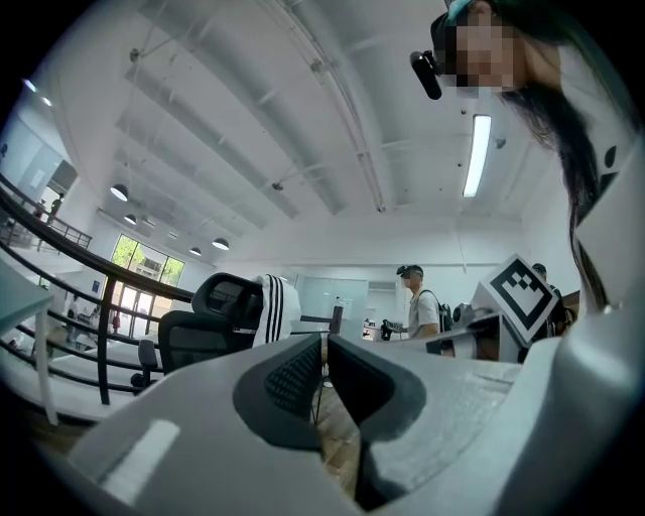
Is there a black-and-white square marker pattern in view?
Yes, there is.
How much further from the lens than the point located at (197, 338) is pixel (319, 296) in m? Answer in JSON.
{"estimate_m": 4.65}
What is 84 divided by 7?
12
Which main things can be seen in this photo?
Gripper jaws, people, an office chair, a striped garment, railings, ceiling lights, windows and a square marker.
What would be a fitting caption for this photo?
A fisheye view from a gripper shows people wearing head-mounted gear in a bright, white-ceilinged workspace.
